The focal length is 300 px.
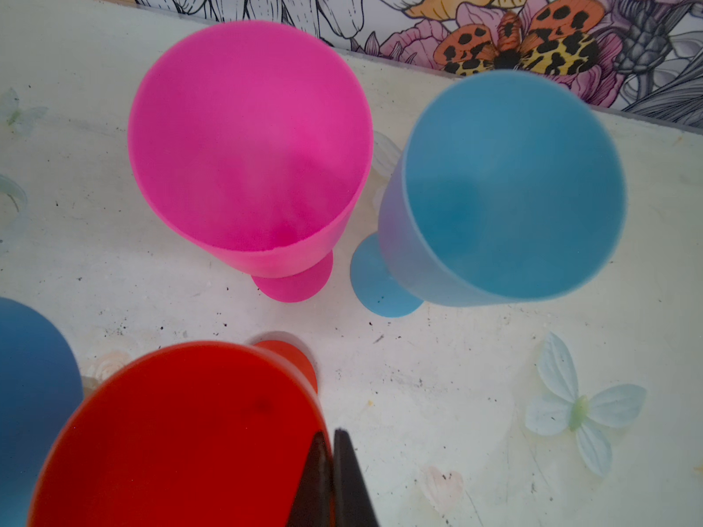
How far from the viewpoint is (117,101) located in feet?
0.874

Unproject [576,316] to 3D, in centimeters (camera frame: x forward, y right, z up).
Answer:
(29.0, 20.9, -4.7)

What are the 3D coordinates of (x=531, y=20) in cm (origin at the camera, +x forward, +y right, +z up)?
(29.0, 16.1, 20.4)

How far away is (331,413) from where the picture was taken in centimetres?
24.0

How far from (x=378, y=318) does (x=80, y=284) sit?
0.833ft

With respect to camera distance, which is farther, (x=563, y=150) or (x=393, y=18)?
(x=393, y=18)

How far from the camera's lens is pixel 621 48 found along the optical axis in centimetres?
30.6

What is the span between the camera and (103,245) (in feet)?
0.785

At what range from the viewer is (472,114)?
13.4 centimetres

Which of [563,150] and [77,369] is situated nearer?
[77,369]

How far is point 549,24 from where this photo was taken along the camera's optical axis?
292 millimetres

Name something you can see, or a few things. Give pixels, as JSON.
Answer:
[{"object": "pink glass", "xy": [250, 150]}, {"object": "pale blue glass", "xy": [506, 182]}]

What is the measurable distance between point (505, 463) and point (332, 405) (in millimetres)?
155

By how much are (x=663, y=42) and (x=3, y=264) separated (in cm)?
60.1

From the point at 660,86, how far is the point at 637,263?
176 millimetres

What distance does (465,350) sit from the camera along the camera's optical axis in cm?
26.8

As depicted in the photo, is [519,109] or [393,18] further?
[393,18]

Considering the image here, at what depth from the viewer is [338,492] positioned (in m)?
0.065
